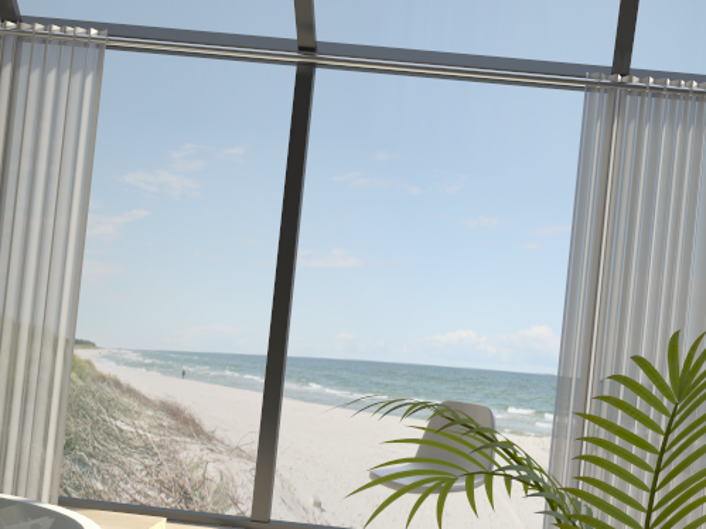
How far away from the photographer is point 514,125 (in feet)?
51.2

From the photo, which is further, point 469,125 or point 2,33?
point 469,125

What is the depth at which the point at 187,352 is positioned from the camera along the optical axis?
15554 millimetres

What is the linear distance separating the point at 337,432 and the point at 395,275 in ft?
6.86

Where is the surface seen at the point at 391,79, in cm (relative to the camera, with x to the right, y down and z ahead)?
(49, -233, 1578)

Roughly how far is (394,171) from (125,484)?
5008 millimetres

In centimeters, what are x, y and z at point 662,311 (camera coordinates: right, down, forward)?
(131, 20, 520)

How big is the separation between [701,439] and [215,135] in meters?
11.1

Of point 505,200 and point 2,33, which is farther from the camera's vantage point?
point 505,200

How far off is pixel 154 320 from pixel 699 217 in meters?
11.0

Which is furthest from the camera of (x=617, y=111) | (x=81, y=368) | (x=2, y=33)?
(x=81, y=368)

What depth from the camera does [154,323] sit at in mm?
15459

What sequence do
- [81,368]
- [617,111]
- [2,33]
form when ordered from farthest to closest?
[81,368] → [2,33] → [617,111]

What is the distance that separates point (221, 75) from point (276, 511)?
17.8ft

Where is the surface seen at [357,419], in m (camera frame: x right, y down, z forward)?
(0.06, 1.94, 15.76)

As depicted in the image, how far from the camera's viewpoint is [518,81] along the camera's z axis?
212 inches

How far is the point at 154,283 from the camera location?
50.7 feet

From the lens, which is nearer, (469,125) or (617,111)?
(617,111)

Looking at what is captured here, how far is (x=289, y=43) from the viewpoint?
5572 millimetres

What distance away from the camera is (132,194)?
1532 cm

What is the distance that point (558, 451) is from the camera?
17.2ft

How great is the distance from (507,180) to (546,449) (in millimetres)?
3394

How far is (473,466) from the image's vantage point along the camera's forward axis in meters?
5.01
